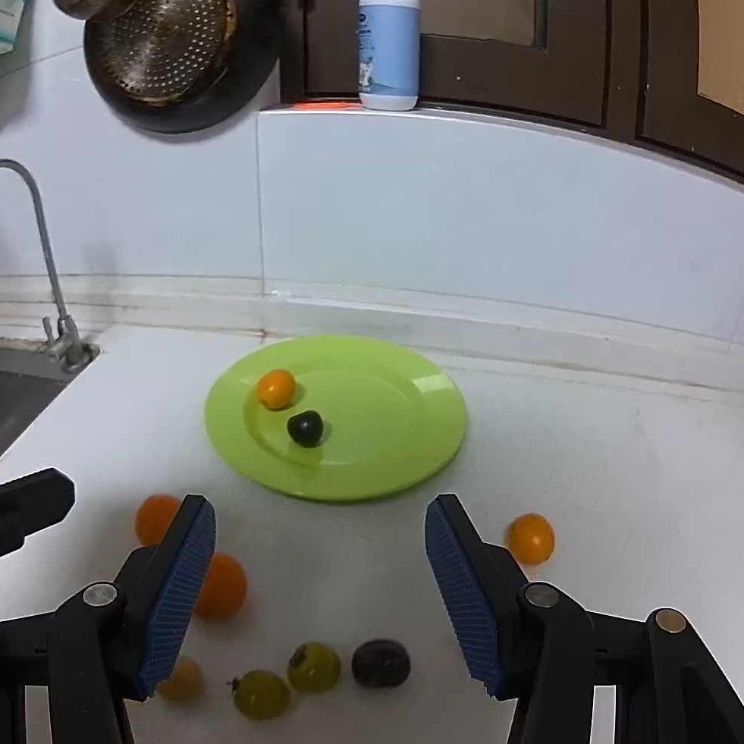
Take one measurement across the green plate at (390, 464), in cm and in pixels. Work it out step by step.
Actual size ≈ 21.6 cm
Edge pixels: (203, 412), (466, 426)
Apparent size = sqrt((466 - 203)^2 + (426 - 412)^2) = 263 px
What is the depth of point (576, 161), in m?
0.37
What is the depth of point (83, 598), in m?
0.07
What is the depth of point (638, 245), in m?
0.39
